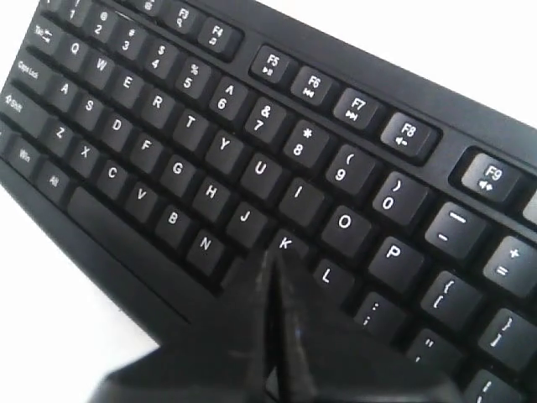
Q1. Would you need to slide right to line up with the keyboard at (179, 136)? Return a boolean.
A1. False

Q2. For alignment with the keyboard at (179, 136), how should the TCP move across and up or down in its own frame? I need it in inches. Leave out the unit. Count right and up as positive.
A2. -1.5, 1.3

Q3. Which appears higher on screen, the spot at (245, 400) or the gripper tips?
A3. The gripper tips

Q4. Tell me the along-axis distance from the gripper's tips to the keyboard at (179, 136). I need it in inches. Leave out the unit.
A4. 2.8

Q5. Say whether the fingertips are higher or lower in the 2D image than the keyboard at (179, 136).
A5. Lower

